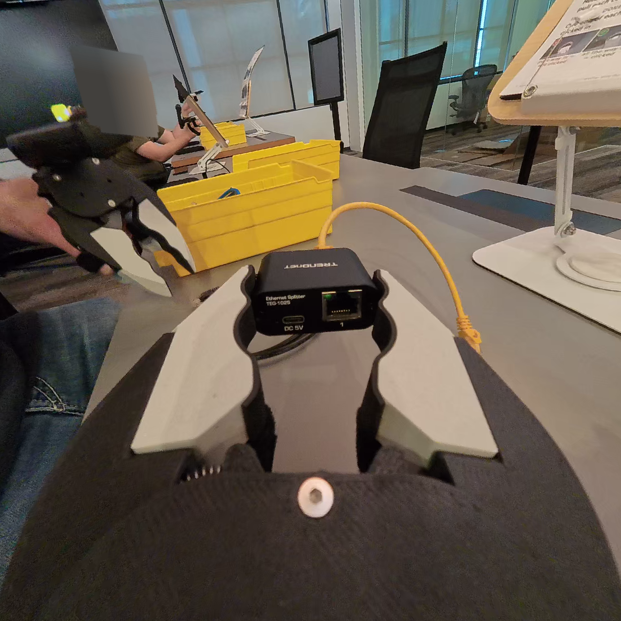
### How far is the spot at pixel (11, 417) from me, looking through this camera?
25.2cm

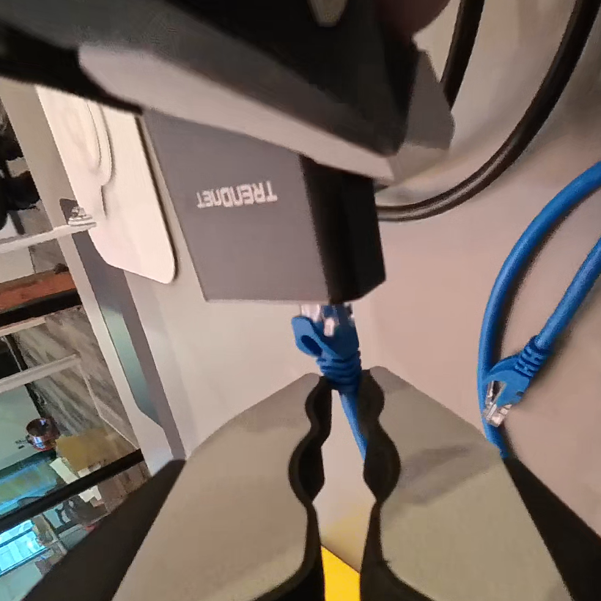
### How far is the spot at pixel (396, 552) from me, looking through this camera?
6.6cm

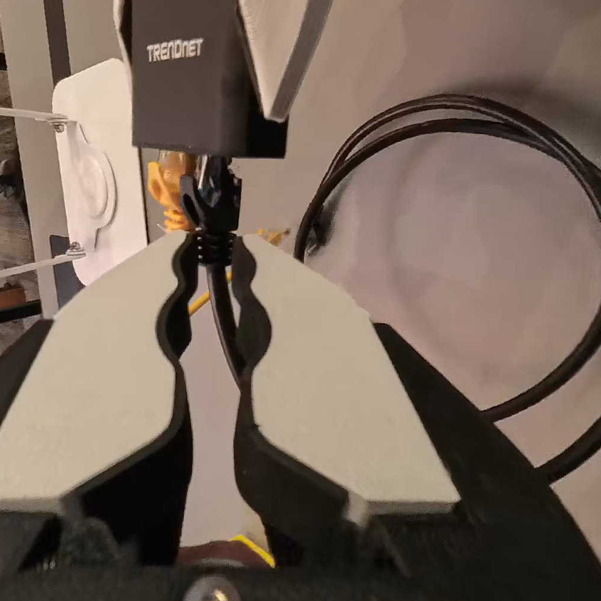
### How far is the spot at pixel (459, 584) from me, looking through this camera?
6.0cm

